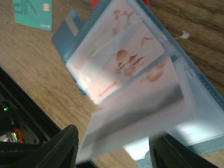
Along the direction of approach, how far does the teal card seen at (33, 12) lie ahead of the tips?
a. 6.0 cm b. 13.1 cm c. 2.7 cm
b
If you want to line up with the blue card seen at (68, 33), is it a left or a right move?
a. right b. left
b
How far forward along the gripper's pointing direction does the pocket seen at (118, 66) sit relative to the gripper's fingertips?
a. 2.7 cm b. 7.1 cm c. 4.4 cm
c
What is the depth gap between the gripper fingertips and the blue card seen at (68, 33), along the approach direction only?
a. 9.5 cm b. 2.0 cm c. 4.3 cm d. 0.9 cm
a
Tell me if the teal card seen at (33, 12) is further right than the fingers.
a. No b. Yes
a
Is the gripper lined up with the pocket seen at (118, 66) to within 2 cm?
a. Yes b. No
b
